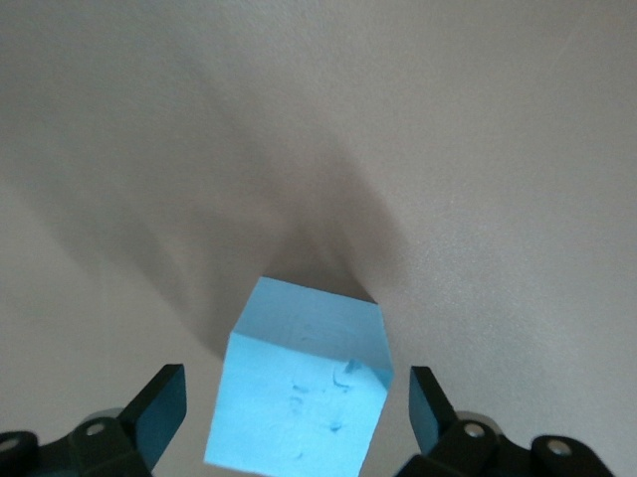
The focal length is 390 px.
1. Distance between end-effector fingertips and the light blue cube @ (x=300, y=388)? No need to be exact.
3 cm, roughly.
